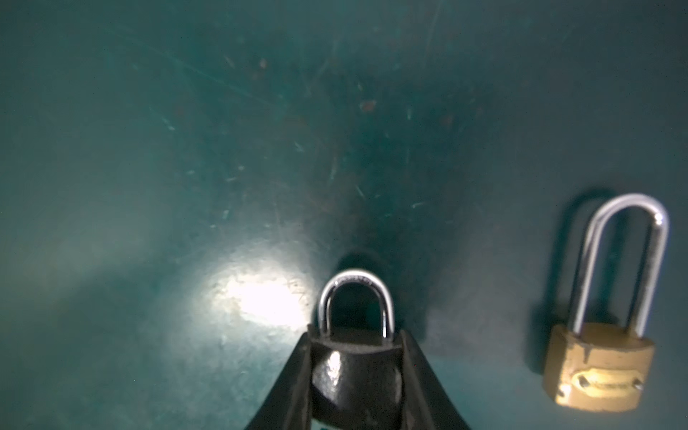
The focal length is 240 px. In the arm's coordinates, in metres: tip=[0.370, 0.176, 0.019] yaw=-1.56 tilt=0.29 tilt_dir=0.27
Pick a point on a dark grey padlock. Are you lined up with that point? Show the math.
Dark grey padlock: pixel (357, 380)
Going straight down, the gripper lands at: (354, 345)
Gap right in the picture ≈ 0.002 m
Gap up in the picture ≈ 0.003 m
Picture right, in the arm's axes = (cos(yaw), sin(yaw)) = (cos(-1.56), sin(-1.56)) = (0.011, -1.000)
Picture up, in the arm's axes = (-sin(yaw), cos(yaw)) = (1.000, 0.011)
Move = gap right × picture right + gap up × picture up = 0.002 × (0.011, -1.000) + 0.003 × (1.000, 0.011) = (0.003, -0.002) m
New position = tip + move = (0.370, 0.176) + (0.003, -0.002) = (0.373, 0.174) m
Length of the move = √(0.003² + (-0.002)²) = 0.004 m
Lined up (within 0.02 m)? 0.004 < 0.02, so yes
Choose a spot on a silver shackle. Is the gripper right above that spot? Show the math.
Silver shackle: pixel (629, 200)
Going straight down, the gripper lands at: (354, 345)
Gap right in the picture ≈ 0.089 m
Gap up in the picture ≈ 0.054 m
Picture right, in the arm's axes = (cos(yaw), sin(yaw)) = (cos(-1.56), sin(-1.56)) = (0.011, -1.000)
Picture up, in the arm's axes = (-sin(yaw), cos(yaw)) = (1.000, 0.011)
Move = gap right × picture right + gap up × picture up = 0.089 × (0.011, -1.000) + 0.054 × (1.000, 0.011) = (0.055, -0.088) m
New position = tip + move = (0.370, 0.176) + (0.055, -0.088) = (0.425, 0.088) m
Length of the move = √(0.055² + (-0.088)²) = 0.104 m
Lined up (within 0.02 m)? 0.104 ≥ 0.02, so no
